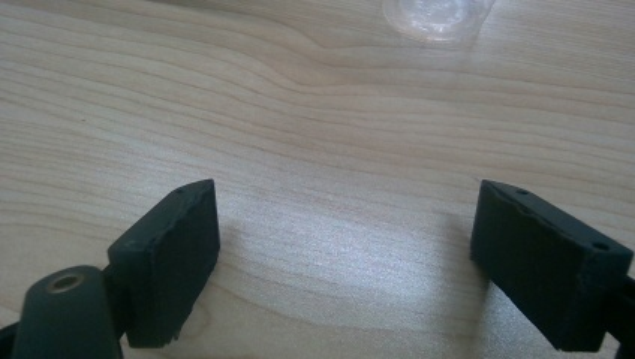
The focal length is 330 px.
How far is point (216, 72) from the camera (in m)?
0.140
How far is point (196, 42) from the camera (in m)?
0.150
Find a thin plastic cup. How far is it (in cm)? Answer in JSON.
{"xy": [442, 23], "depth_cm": 15.1}
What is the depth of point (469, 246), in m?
0.103
